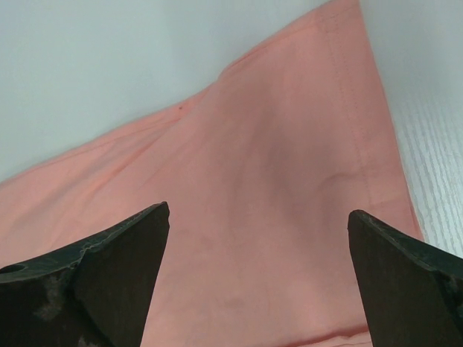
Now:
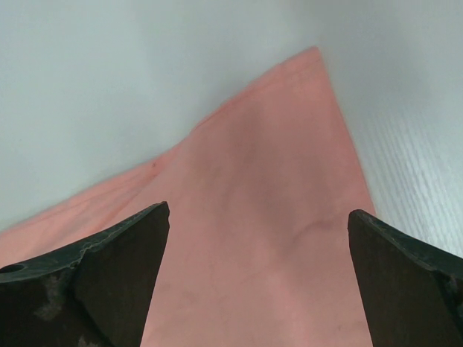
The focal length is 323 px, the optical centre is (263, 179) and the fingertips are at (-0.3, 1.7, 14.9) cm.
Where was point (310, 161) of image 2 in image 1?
[339, 111]
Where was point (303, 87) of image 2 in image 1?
[338, 33]
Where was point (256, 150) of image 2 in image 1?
[285, 96]
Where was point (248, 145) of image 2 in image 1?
[278, 90]
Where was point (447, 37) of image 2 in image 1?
out of view
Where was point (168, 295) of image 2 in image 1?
[185, 240]
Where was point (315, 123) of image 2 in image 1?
[348, 71]
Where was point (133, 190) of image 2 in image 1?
[158, 132]
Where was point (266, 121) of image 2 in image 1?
[298, 66]
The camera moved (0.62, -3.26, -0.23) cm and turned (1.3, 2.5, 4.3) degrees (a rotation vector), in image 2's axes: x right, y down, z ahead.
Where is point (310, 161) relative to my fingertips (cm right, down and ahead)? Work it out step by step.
Match in image 1: (339, 111)
Lens distortion: small
Corrected for the turn = (339, 111) rotated by (-1.3, -2.5, -4.3) degrees = (319, 114)
Shift in y = 114 - 161 = -47 px
Pixels from centre = 114 - 179 = -65 px
Depth = (focal length * move down - pixels from centre * move ahead) / shift = (323 * (-3.26) - (-65) * (-0.23)) / (-47) = (-1052.98 - 14.95) / (-47) = -1067.93 / (-47) = 22.7 cm
Right of the camera = (x - centre x) * depth / focal length = (310 - 263) * 22.7 / 323 = 3.3 cm
Down from the camera = (y - centre y) * depth / focal length = (161 - 179) * 22.7 / 323 = -1.3 cm
Offset = (right, down, depth) - fingertips = (3.3, -1.3, 22.7) - (-0.3, 1.7, 14.9) = (3.6, -3.0, 7.8) cm
Would the fingertips close on that exact spot? no
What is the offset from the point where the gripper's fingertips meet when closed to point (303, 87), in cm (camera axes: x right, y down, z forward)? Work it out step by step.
Match in image 1: (338, 33)
Lens distortion: small
Corrected for the turn = (338, 33) rotated by (-1.3, -2.5, -4.3) degrees = (312, 38)
Shift in y = 38 - 87 = -49 px
Pixels from centre = 38 - 179 = -141 px
Depth = (focal length * move down - pixels from centre * move ahead) / shift = (323 * (-3.26) - (-141) * (-0.23)) / (-49) = (-1052.98 - 32.43) / (-49) = -1085.41 / (-49) = 22.2 cm
Right of the camera = (x - centre x) * depth / focal length = (303 - 263) * 22.2 / 323 = 2.7 cm
Down from the camera = (y - centre y) * depth / focal length = (87 - 179) * 22.2 / 323 = -6.3 cm
Offset = (right, down, depth) - fingertips = (2.7, -6.3, 22.2) - (-0.3, 1.7, 14.9) = (3.0, -8.0, 7.3) cm
Would the fingertips close on that exact spot? no
